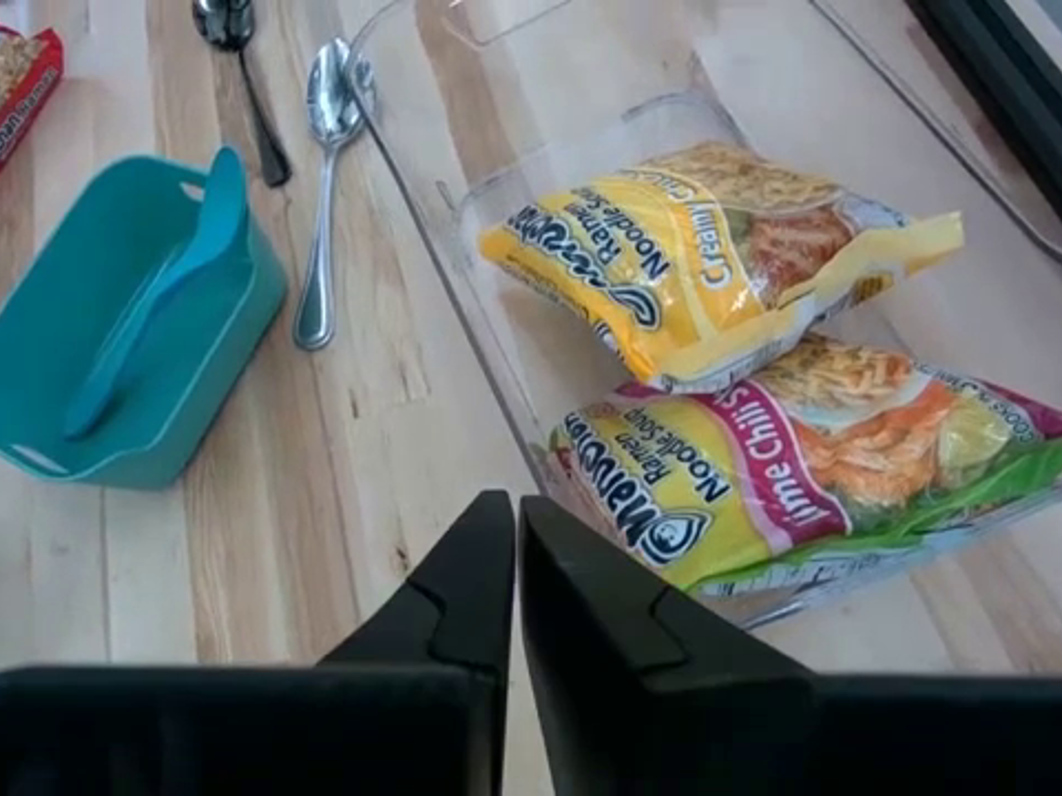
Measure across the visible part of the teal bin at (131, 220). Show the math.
Physical size ~ 11.4 cm
Edges: (40, 256), (232, 384)
Apparent size = sqrt((232 - 40)**2 + (384 - 256)**2) = 231 px
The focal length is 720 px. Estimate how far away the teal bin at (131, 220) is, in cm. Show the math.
Depth = focal length * physical size / apparent size = 720 * 11.4 / 231 = 35.5 cm
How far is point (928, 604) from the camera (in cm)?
25.6
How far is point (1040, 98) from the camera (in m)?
0.30
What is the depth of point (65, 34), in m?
0.50
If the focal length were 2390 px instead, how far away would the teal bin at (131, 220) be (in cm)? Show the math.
Depth = focal length * physical size / apparent size = 2390 * 11.4 / 231 = 117.9 cm
